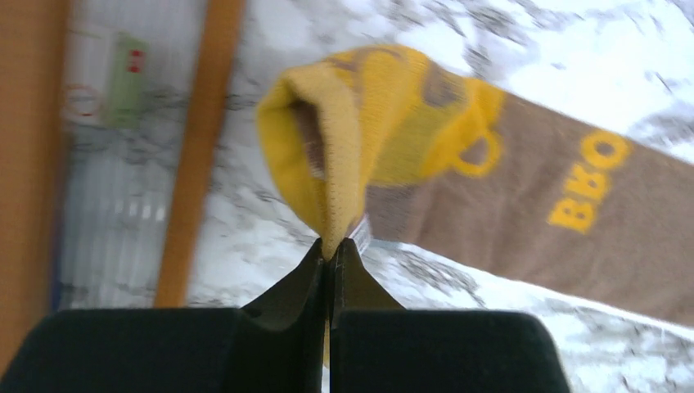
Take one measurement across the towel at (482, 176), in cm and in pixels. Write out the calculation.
Real size ≈ 13.3 cm
Opposite edges: (466, 265), (499, 89)
Size in the image = √((499 − 466)² + (265 − 89)²) = 179 px
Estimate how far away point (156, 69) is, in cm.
23.4
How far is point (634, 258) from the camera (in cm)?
28.5
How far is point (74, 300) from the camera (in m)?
0.272
